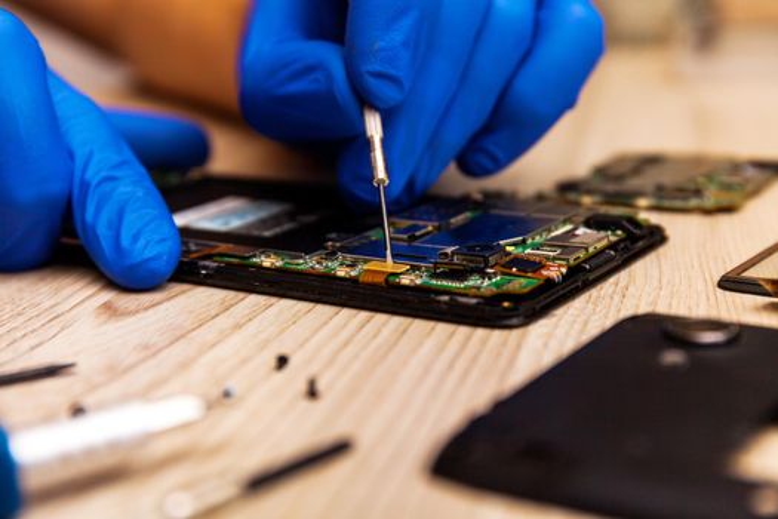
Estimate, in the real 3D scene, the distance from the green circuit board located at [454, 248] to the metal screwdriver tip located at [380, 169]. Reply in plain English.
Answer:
36 mm or so.
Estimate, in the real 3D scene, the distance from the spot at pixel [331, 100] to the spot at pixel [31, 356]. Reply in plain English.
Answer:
120 mm or so.
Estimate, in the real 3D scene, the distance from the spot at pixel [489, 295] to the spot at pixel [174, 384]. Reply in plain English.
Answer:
69 mm or so.
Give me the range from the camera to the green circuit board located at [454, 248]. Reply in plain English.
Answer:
Roughly 358 mm from the viewpoint.
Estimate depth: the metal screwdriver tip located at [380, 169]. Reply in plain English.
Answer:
The depth is 383 mm.
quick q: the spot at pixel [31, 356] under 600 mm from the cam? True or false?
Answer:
true
